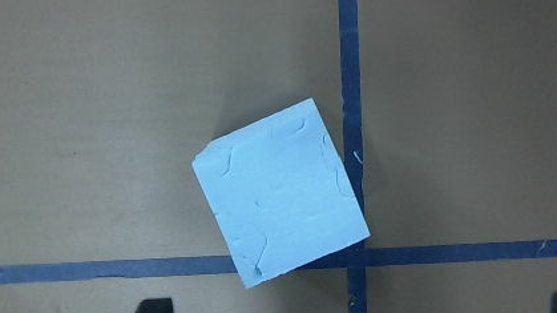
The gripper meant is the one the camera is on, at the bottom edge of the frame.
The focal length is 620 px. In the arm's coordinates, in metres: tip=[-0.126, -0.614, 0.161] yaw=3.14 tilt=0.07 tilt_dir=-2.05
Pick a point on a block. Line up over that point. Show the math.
Block: pixel (282, 192)
Where the gripper would land: (333, 208)
Error right in the picture ~ -0.022 m
Error up in the picture ~ 0.008 m
Picture right, in the arm's axes = (cos(yaw), sin(yaw)) = (cos(3.14), sin(3.14)) = (-1.000, 0.002)
Picture up, in the arm's axes = (-sin(yaw), cos(yaw)) = (-0.002, -1.000)
Move = error right * picture right + error up * picture up = -0.022 * (-1.000, 0.002) + 0.008 * (-0.002, -1.000) = (0.022, -0.008) m
Goal = tip + move = (-0.126, -0.614) + (0.022, -0.008) = (-0.104, -0.622) m
Length of the move = sqrt(0.022**2 + (-0.008)**2) = 0.023 m
Already lined up (within 0.02 m)? 0.023 >= 0.02, so no
